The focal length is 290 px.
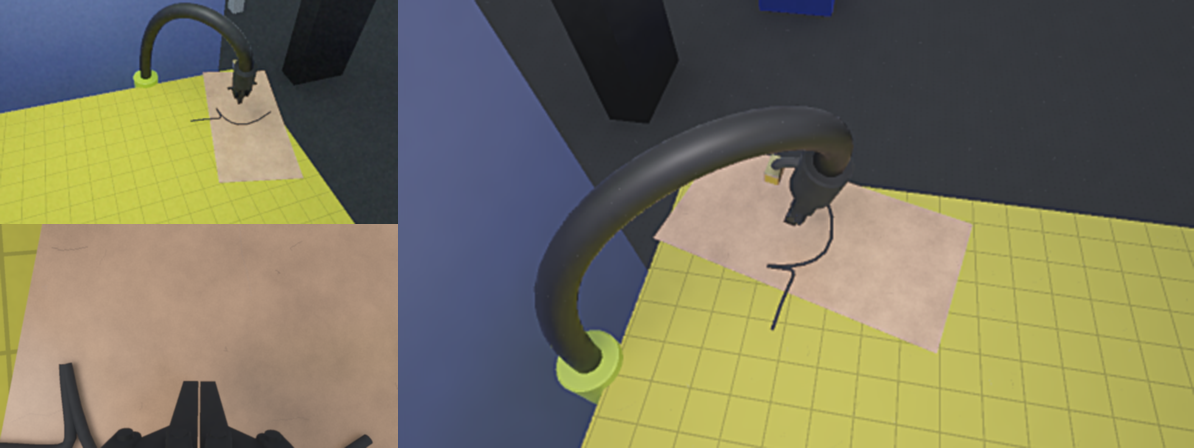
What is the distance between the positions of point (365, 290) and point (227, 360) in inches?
4.28

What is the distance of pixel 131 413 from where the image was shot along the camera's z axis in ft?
0.562

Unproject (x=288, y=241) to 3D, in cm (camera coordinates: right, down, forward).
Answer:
(6.1, -6.4, 19.7)

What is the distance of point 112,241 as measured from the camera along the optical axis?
18.2 cm

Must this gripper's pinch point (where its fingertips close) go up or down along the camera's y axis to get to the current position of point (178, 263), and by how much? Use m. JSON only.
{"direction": "up", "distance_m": 0.077}

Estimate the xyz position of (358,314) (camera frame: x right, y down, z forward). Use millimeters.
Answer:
(108, -15, 197)

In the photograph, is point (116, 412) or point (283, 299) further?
point (283, 299)

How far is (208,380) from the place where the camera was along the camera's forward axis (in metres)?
0.179

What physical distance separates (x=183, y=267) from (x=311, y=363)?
0.341ft

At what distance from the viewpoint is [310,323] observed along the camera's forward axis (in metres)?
0.192

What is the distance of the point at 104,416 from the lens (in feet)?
0.555

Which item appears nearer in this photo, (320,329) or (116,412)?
(116,412)

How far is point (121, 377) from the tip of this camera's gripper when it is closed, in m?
0.061

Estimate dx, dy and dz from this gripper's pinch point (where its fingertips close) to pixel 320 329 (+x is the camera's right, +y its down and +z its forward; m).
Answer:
(0.081, -0.035, 0.058)

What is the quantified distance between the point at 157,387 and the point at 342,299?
136 mm

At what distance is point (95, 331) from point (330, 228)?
0.564ft

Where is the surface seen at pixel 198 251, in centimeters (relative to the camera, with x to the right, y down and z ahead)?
(0.0, -5.5, 18.8)

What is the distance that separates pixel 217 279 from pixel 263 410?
0.088m

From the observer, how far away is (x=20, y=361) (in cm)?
16.7

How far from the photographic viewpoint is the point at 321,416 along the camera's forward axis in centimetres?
18.5

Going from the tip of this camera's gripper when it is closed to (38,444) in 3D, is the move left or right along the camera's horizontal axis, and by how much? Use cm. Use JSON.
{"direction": "left", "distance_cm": 9.1}

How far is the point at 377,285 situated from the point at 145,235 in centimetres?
16.2

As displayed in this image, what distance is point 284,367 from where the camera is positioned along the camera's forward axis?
18.6 cm

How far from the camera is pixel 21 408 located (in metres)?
0.165
